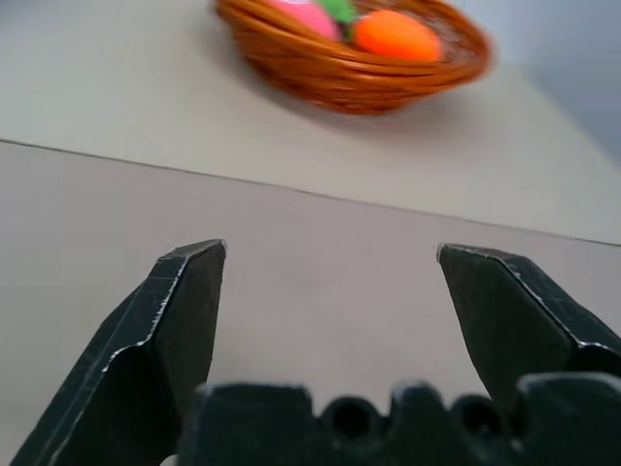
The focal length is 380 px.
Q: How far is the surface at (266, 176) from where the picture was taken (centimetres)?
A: ~22.4 cm
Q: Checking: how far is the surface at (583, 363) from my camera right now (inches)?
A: ~2.3 in
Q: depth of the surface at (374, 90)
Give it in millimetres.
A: ~261 mm
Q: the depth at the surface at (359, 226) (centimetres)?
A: ~21.7 cm
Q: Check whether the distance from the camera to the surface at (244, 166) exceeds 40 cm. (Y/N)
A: N
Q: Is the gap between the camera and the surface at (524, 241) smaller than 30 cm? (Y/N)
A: Y
